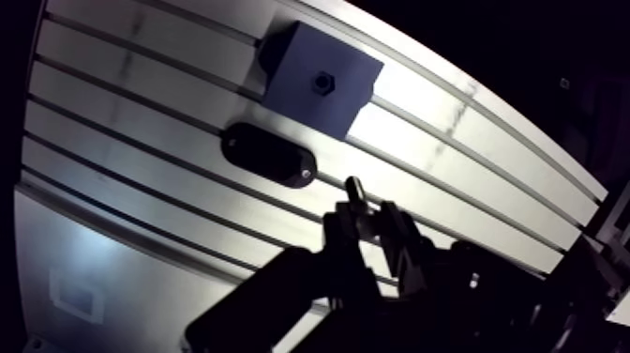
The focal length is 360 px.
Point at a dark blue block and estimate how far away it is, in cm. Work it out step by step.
Pixel: (322, 73)
Opposite edges: (294, 118), (333, 37)
Size in the image = sqrt((333 - 294)^2 + (118 - 37)^2) = 90 px
True size: about 7.2 cm
Distance from the camera = focal length * true size / size in the image = 360 * 7.2 / 90 = 28.8 cm
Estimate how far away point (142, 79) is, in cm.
33.4
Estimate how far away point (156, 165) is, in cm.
37.7
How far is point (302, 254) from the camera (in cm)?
12.8
